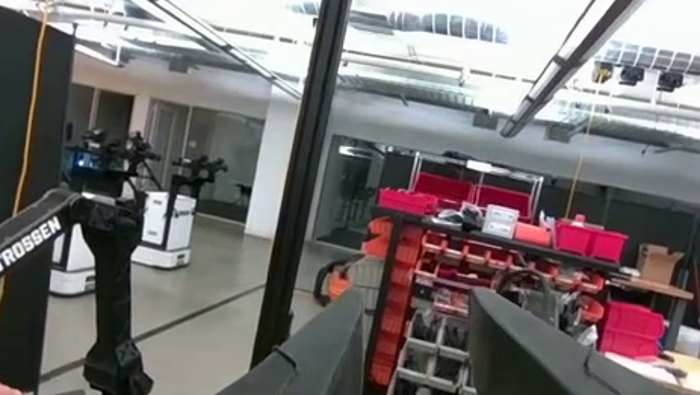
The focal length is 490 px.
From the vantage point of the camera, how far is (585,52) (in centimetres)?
273.4

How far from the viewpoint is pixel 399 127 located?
5101 mm

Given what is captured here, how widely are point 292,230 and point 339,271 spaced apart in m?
3.96

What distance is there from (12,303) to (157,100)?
3.38 meters

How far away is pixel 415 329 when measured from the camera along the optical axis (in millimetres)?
2343

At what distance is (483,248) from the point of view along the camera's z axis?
225.3cm

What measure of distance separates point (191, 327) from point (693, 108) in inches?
183.98

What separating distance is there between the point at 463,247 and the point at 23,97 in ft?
6.40

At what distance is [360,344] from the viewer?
8.5 centimetres

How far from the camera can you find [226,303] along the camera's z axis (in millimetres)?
4133

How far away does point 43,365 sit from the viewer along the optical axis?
103.76 inches

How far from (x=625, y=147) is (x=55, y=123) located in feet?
15.82

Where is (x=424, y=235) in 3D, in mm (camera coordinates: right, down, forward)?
(374, 193, 2447)

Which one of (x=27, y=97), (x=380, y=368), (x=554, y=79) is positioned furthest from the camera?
(x=554, y=79)

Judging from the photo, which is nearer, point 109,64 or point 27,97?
point 27,97

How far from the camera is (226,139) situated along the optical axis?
17.390 ft

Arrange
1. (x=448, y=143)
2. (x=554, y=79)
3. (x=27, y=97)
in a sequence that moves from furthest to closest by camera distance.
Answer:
(x=448, y=143), (x=554, y=79), (x=27, y=97)

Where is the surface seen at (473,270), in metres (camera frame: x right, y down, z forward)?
(0.592, 0.348, 2.298)

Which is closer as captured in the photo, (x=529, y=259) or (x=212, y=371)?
(x=529, y=259)

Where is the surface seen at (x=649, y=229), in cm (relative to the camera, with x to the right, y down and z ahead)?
(254.4, 27.0, 403.1)

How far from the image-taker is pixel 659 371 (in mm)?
2054

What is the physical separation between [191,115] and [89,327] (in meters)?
2.67

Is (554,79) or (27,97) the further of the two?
(554,79)
